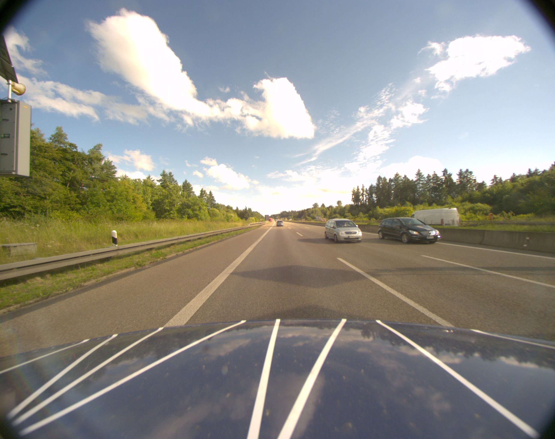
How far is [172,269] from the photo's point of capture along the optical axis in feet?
23.2

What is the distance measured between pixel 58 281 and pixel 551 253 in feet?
54.8

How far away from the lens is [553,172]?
219 ft

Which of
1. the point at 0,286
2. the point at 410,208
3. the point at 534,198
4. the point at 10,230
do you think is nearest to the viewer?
the point at 0,286

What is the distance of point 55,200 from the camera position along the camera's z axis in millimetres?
35115

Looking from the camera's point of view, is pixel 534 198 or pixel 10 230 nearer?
pixel 10 230

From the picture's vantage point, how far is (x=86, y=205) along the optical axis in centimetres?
3665

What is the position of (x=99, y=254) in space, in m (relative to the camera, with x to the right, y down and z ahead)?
(-5.56, 1.02, 6.05)

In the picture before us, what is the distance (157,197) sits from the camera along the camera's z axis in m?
76.6

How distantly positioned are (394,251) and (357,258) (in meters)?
2.70

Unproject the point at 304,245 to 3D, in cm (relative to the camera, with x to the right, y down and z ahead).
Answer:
(168, 153, 1250)

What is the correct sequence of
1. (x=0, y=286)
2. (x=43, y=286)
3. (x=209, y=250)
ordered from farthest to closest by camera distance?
(x=209, y=250), (x=43, y=286), (x=0, y=286)

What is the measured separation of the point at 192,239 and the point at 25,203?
37480 mm

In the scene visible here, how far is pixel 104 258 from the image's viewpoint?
6244 millimetres

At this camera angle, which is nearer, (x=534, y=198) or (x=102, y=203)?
(x=534, y=198)

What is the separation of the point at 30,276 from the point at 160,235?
11.9 m

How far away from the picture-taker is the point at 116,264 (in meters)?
7.01

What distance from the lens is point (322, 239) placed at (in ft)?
52.4

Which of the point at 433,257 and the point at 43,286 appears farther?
the point at 433,257

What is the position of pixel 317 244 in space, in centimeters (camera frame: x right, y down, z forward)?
(259, 152, 1299)

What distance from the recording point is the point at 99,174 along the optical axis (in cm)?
4426

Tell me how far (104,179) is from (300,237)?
5481cm

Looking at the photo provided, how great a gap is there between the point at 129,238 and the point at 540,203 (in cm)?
5853
